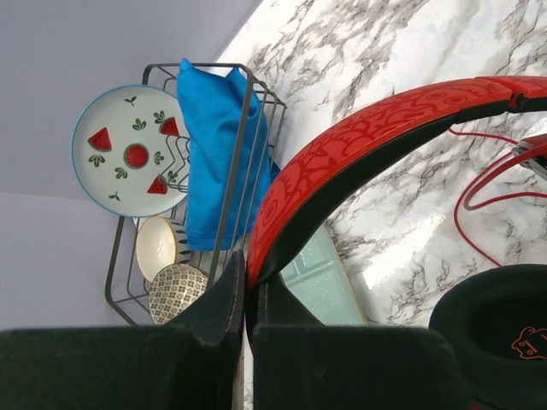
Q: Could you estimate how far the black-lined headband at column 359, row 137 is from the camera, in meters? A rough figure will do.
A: 0.10 m
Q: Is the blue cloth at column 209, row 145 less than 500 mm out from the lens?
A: Yes
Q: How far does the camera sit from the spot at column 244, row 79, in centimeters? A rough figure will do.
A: 43 cm
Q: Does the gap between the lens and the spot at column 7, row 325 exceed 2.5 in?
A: No
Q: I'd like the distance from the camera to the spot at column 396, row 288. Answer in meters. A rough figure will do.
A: 0.42 m
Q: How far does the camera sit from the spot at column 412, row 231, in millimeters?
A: 410 mm
